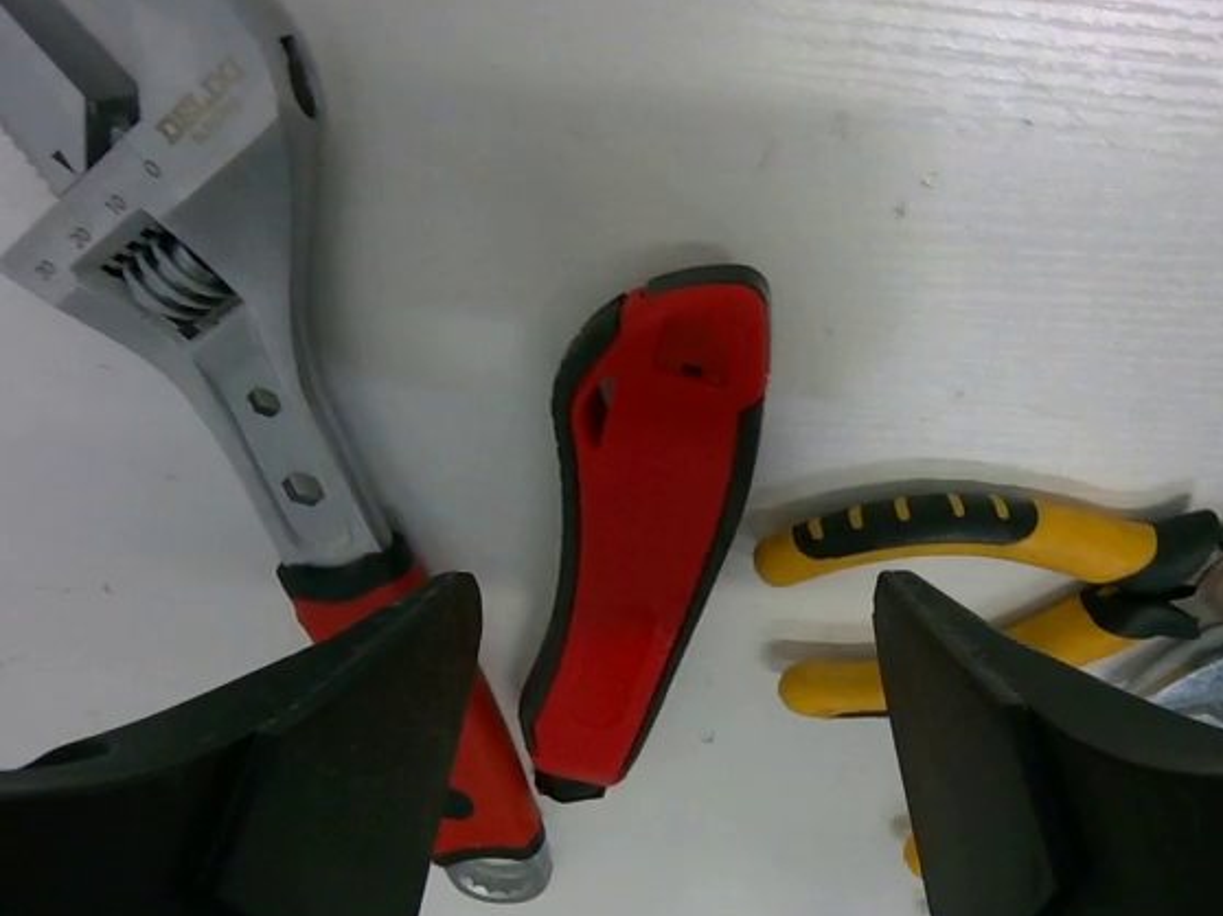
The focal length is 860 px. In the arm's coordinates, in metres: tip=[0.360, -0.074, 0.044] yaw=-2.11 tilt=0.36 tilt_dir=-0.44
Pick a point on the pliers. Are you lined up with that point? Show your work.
Pliers: at (1180, 575)
Spot straight below the gripper: (681, 525)
Offset right in the image ≈ 0.104 m
Offset up in the image ≈ -0.017 m
Image right, in the arm's axes = (cos(yaw), sin(yaw)) = (cos(-2.11), sin(-2.11)) = (-0.513, -0.858)
Image up, in the arm's axes = (-sin(yaw), cos(yaw)) = (0.858, -0.513)
Move = offset right × image right + offset up × image up = 0.104 × (-0.513, -0.858) + (-0.017) × (0.858, -0.513) = (-0.068, -0.081) m
Goal = tip + move = (0.360, -0.074) + (-0.068, -0.081) = (0.292, -0.155) m
Length of the move = √((-0.068)² + (-0.081)²) = 0.106 m
Lined up (within 0.02 m)? 0.106 ≥ 0.02, so no
